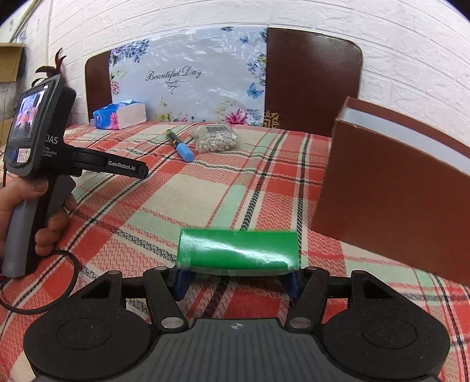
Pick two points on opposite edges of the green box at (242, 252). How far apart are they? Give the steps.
Physical span: about 5.7 cm
Edges: (177, 251), (299, 254)
Apparent span = sqrt((299 - 177)^2 + (254 - 251)^2) = 122 px
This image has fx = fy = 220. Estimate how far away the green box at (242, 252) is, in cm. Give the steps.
Depth = focal length * physical span / apparent span = 220 * 5.7 / 122 = 10.3 cm
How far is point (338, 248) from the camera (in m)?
0.181
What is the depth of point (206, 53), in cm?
42.2
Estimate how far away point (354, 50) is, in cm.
32.8
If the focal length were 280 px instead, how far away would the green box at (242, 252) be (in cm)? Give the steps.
Depth = focal length * physical span / apparent span = 280 * 5.7 / 122 = 13.1 cm
